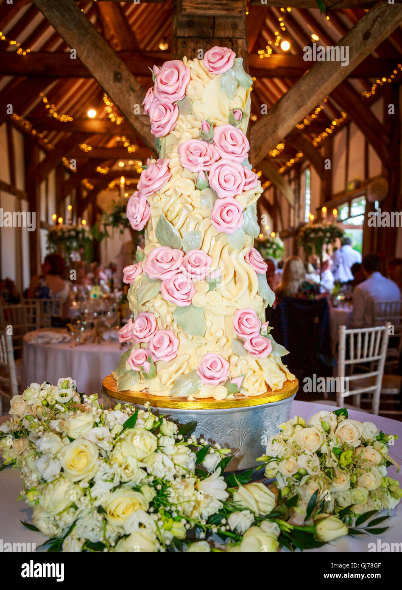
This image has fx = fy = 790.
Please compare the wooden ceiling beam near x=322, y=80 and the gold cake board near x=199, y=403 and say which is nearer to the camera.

Measured from the camera, the closer of the wooden ceiling beam near x=322, y=80 and the gold cake board near x=199, y=403 is the gold cake board.

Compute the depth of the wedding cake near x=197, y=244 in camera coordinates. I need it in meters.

The wedding cake near x=197, y=244 is at a depth of 1.47 metres.

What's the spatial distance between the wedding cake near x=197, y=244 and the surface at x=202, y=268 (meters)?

Taking depth into account, the wedding cake near x=197, y=244 and the surface at x=202, y=268 are 0.05 metres apart.

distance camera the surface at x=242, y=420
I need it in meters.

The distance from the camera to the surface at x=242, y=420 is 1.44 metres.

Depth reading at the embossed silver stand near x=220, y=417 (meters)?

From where the picture was taken, the embossed silver stand near x=220, y=417 is about 1.43 metres away.

